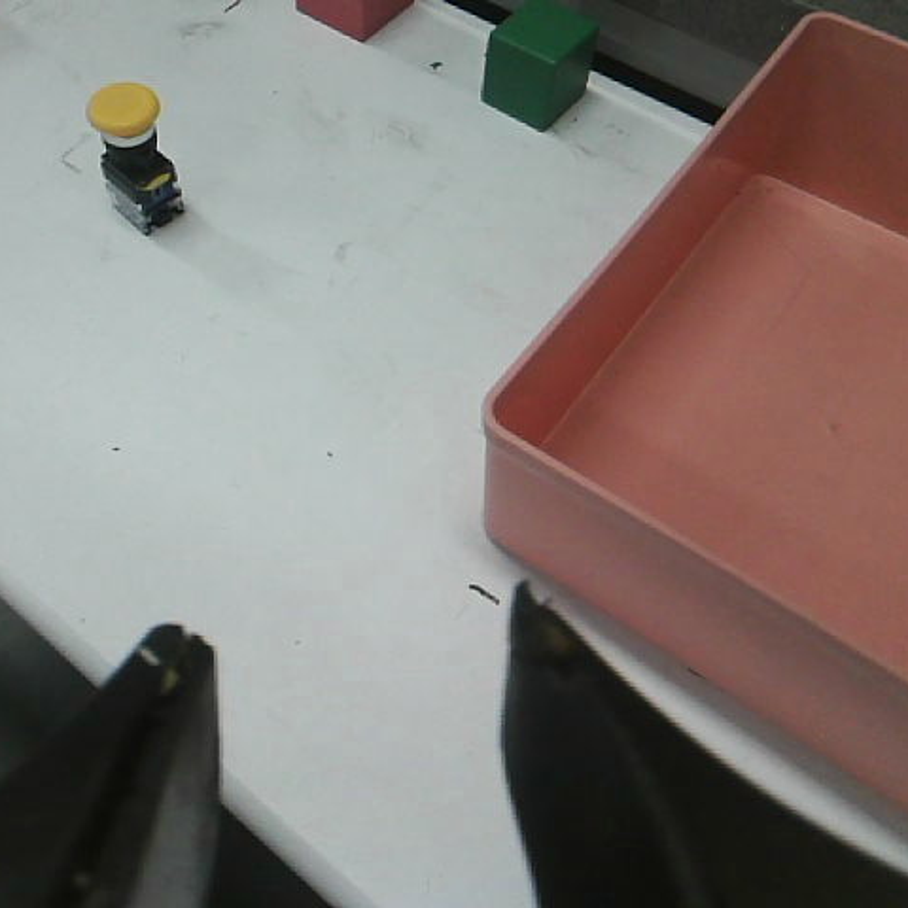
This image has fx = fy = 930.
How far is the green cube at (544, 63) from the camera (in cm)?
58.9
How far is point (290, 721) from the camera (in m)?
0.39
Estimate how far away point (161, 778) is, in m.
0.09
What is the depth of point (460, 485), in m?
0.45
